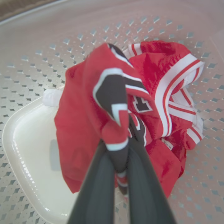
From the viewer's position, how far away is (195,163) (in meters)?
0.192

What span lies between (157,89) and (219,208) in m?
0.133

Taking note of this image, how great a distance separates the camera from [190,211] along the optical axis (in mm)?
158

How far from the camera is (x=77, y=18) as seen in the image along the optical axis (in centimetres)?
11.7

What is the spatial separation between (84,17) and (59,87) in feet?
0.354

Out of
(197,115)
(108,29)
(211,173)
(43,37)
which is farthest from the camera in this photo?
(197,115)

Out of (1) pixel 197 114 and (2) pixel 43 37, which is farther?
(1) pixel 197 114

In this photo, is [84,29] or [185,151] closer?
[84,29]

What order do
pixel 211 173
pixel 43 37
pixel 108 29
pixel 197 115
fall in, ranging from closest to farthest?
pixel 43 37
pixel 108 29
pixel 211 173
pixel 197 115

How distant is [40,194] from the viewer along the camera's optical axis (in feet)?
0.738

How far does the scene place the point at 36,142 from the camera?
232 millimetres

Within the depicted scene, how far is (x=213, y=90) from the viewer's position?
0.152m

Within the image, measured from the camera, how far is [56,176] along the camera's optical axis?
23.2cm

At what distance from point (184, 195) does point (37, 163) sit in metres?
0.205

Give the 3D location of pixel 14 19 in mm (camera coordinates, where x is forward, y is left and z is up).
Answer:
(95, 61, 58)

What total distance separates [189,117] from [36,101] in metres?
0.203

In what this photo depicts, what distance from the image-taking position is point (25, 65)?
136mm

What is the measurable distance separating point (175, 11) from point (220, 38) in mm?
45

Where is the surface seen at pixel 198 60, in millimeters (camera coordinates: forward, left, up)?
(142, -87, 52)

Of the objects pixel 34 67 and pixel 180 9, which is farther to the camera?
pixel 34 67

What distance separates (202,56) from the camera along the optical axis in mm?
139

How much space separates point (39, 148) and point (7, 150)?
39 millimetres

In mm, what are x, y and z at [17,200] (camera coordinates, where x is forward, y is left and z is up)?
(197, 119, -112)
